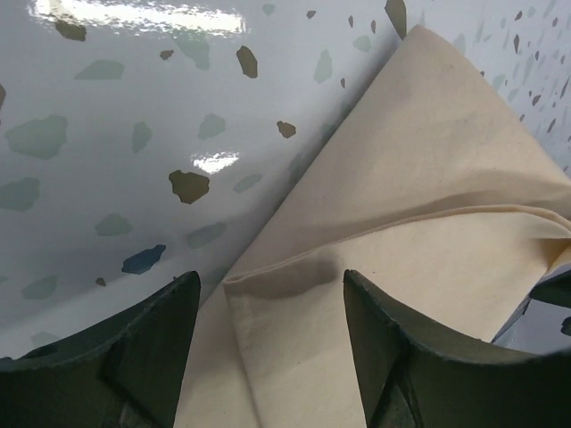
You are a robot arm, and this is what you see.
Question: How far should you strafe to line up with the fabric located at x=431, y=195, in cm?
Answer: 8.0 cm to the right.

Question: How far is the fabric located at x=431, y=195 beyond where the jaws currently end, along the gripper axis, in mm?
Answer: Approx. 45 mm.

